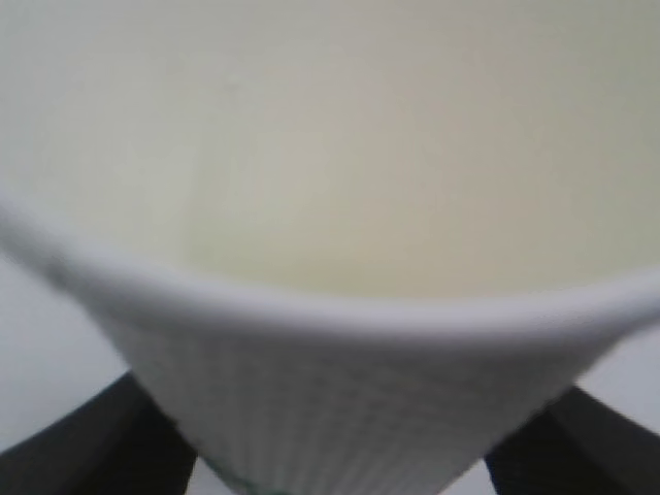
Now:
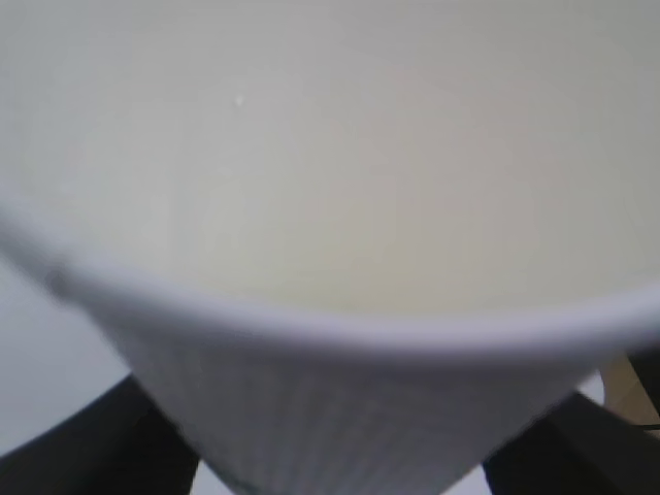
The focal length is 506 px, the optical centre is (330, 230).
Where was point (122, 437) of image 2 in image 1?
on the gripper
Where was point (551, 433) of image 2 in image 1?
on the gripper
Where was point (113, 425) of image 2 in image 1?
on the gripper
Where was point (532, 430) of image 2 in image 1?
on the gripper
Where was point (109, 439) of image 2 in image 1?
on the gripper
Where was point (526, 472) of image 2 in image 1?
on the gripper
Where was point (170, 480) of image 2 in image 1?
on the gripper
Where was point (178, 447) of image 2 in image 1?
on the gripper
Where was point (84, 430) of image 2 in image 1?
on the gripper
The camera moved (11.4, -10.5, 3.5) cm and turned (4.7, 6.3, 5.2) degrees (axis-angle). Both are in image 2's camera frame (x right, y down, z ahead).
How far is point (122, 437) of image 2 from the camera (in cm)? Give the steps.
In image 1: it moves with the camera, so can't triangulate
Depth ≈ 7.5 cm
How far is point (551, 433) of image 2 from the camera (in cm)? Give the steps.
In image 1: it moves with the camera, so can't triangulate
Depth ≈ 7.6 cm
